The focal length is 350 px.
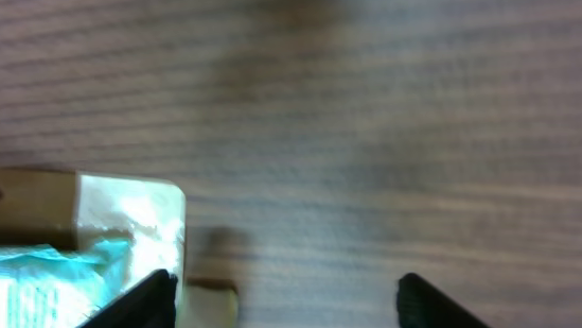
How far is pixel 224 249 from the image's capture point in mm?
164

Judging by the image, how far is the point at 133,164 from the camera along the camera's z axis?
0.481 feet

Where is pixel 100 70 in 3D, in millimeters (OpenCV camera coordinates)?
(-73, -36, 131)

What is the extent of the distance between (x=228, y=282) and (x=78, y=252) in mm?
68

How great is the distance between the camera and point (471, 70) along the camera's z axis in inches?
4.92

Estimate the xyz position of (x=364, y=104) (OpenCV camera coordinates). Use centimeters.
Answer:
(2.8, -2.3, 13.2)

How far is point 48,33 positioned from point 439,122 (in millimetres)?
151

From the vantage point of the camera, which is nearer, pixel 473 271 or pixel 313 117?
pixel 313 117

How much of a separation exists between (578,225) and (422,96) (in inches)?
3.81

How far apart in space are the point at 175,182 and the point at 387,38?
0.103m

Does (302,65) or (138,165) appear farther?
(138,165)

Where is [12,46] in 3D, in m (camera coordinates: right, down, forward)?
(-0.104, -0.044, 0.129)

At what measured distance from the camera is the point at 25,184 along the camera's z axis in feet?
0.489

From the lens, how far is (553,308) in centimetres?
17.1

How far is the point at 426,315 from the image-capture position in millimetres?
76

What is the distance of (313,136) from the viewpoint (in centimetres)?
13.8

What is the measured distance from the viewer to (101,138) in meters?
0.142

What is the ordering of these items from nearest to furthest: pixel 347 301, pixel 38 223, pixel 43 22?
pixel 43 22
pixel 38 223
pixel 347 301

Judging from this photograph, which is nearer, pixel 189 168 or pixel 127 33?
pixel 127 33

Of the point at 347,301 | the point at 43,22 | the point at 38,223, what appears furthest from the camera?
the point at 347,301

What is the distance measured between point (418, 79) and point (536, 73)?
43 mm

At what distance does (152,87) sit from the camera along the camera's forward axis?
0.435 ft

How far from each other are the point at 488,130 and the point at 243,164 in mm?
99
